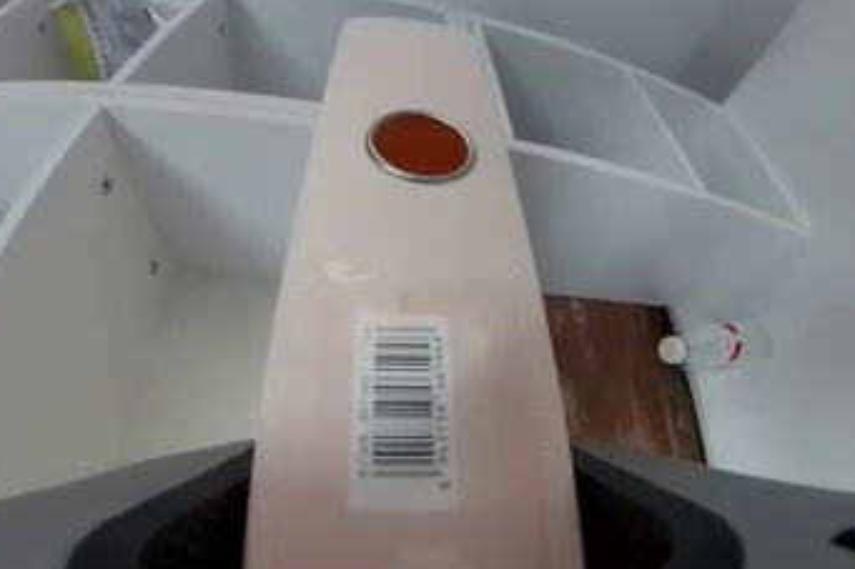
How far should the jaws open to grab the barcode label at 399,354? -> approx. 2.3 cm
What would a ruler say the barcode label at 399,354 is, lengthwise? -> approx. 4.7 cm
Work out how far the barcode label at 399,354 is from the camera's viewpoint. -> approx. 9.5 cm
